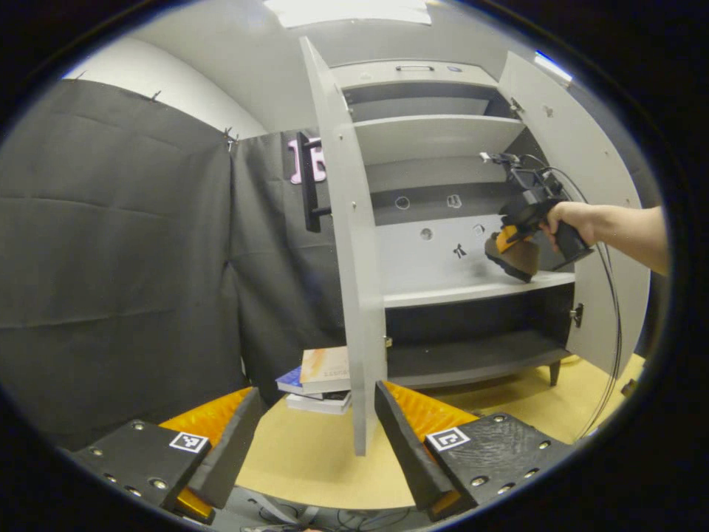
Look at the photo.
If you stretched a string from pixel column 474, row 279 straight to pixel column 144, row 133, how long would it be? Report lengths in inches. 58.3 inches
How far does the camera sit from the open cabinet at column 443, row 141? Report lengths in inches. 22.9 inches
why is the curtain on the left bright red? it's not red, the curtain on the left is black or dark grey.
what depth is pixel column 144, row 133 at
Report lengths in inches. 22.6 inches
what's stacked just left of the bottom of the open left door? a few books
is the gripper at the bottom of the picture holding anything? no, its jaws are open and there's nothing between them.
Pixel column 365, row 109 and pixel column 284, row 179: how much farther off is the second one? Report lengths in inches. 18.5 inches
